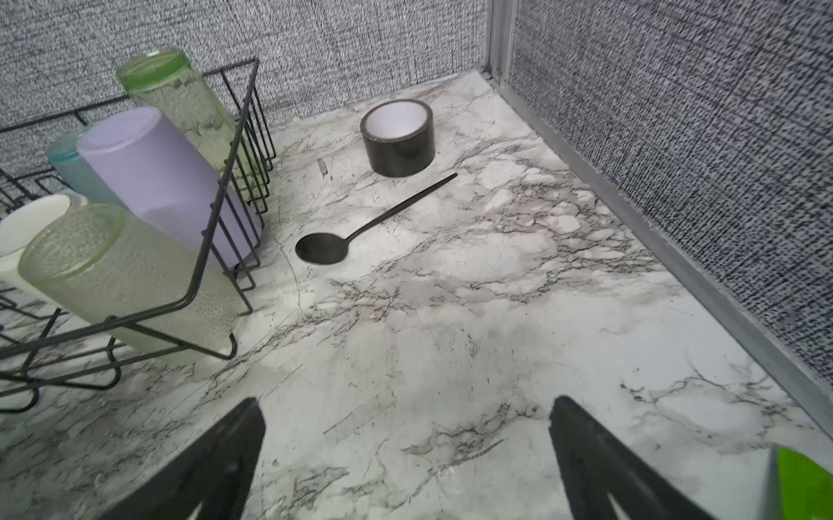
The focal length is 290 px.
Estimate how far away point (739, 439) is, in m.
0.180
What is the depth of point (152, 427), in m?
0.241
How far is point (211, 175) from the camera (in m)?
0.257
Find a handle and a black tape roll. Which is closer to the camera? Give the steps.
Handle: at (400, 206), depth ≈ 34.0 cm
Black tape roll: at (397, 125), depth ≈ 40.2 cm
Compare the depths: 34.0 < 40.2
Closer: handle
